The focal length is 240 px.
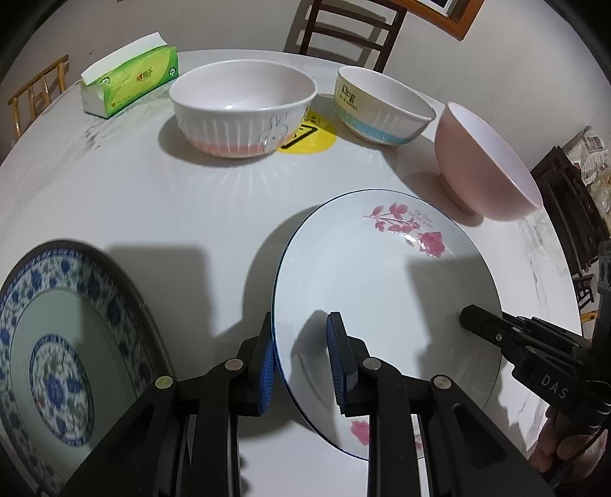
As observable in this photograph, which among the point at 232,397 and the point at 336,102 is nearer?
the point at 232,397

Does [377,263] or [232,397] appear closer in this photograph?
[232,397]

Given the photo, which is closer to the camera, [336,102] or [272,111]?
[272,111]

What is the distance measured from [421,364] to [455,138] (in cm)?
18.9

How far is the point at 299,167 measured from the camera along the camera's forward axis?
0.187m

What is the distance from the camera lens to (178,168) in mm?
162

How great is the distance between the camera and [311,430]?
10.6 cm

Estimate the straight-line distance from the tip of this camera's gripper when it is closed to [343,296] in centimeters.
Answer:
3.0

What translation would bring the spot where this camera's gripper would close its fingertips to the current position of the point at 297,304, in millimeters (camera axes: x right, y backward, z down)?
(-3, 11, -11)

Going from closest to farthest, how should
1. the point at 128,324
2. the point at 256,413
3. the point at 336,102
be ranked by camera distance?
the point at 256,413, the point at 128,324, the point at 336,102

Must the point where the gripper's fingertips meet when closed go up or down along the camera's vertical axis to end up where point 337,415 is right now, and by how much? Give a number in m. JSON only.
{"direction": "down", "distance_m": 0.041}

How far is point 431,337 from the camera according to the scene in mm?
143

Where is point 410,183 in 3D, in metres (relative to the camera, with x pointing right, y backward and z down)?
(0.108, -0.213, -0.077)

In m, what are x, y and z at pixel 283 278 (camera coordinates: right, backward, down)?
(-0.010, -0.115, 0.009)

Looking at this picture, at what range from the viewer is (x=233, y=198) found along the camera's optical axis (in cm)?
16.0

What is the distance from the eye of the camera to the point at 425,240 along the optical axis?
0.166 meters

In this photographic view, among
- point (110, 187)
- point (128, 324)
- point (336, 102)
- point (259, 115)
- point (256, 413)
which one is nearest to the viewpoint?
point (256, 413)

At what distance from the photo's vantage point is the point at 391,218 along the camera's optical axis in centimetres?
16.2

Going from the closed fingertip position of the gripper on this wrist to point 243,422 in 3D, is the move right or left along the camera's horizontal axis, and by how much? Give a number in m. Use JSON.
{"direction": "left", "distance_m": 0.032}

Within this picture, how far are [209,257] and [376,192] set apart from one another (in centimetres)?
11.9

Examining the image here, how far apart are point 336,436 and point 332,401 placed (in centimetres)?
2.0

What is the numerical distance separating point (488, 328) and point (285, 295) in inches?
5.57

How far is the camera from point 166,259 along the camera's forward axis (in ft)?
0.427

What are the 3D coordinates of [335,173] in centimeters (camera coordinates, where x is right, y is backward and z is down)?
(2.7, -19.3, -7.4)

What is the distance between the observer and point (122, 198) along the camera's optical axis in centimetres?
14.0

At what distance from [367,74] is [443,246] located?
221 millimetres

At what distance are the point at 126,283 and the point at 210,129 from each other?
0.105 m
